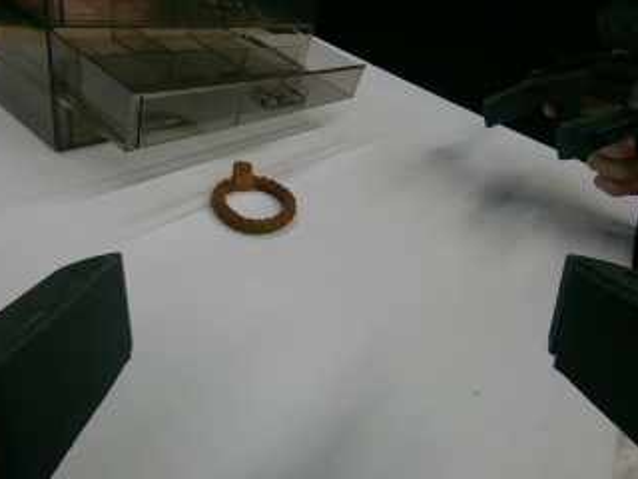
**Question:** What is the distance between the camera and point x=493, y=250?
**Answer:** 313 mm from the camera.

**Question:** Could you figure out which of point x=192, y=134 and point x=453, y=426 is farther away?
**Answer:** Looks like point x=192, y=134.

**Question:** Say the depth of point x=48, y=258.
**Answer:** It's about 192 mm away.

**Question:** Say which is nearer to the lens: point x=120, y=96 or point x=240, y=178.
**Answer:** That would be point x=120, y=96.

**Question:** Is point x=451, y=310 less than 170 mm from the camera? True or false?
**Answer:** false

